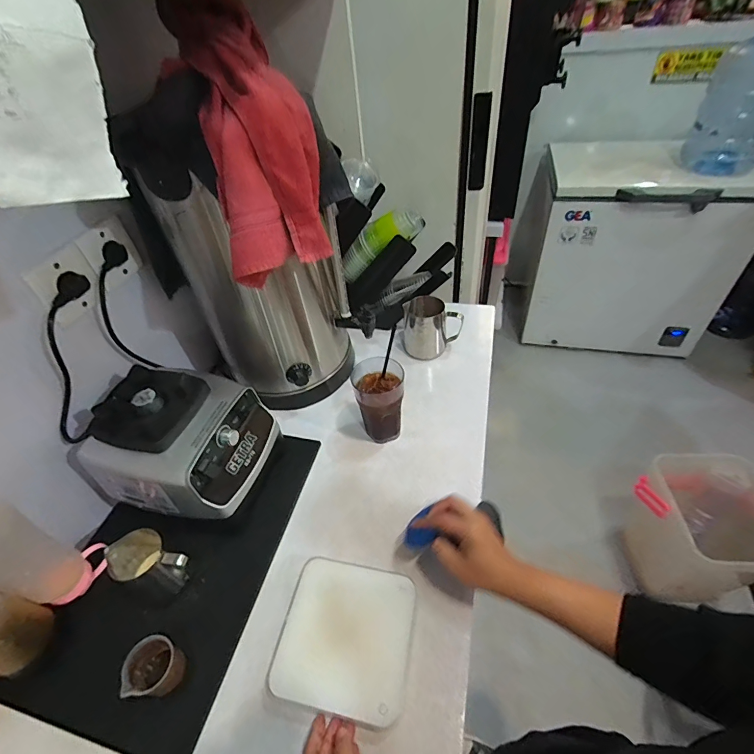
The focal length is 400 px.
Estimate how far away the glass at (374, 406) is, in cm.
69.0
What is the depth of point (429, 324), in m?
0.803
